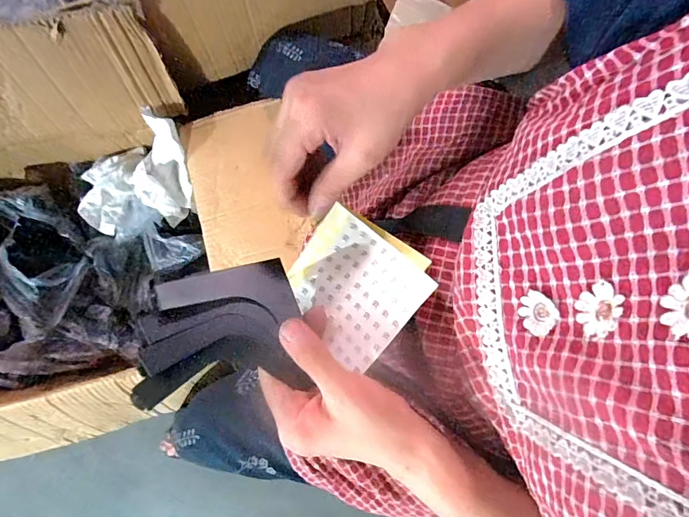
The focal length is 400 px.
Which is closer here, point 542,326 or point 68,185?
point 542,326

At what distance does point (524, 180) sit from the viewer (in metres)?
0.243

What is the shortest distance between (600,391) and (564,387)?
0.063ft

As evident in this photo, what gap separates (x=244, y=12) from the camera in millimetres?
557

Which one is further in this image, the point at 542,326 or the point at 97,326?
the point at 97,326

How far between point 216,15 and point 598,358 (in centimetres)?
58.9

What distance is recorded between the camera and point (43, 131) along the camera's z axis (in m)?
0.589

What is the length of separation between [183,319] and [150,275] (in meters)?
0.123

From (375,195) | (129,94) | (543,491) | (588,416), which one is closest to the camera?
(588,416)

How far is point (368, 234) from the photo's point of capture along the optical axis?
1.114 ft

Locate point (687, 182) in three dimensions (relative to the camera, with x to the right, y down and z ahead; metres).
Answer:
(0.151, -0.034, 0.176)

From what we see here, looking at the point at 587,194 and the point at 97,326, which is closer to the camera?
the point at 587,194

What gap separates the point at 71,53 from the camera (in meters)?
0.486

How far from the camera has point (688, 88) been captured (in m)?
0.175

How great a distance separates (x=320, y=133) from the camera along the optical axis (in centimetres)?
25.4

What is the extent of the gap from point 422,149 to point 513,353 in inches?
9.26

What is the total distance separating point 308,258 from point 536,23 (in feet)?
0.899

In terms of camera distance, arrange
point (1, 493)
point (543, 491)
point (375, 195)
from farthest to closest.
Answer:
point (1, 493)
point (375, 195)
point (543, 491)

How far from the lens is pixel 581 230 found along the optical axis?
0.214 meters

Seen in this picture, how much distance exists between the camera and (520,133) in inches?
10.69

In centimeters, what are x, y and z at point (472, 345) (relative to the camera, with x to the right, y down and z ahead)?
(9.2, 6.3, 28.9)

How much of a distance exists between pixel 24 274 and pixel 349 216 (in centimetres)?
61.7

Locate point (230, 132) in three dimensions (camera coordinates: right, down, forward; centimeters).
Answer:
(-16.4, -18.2, 57.7)
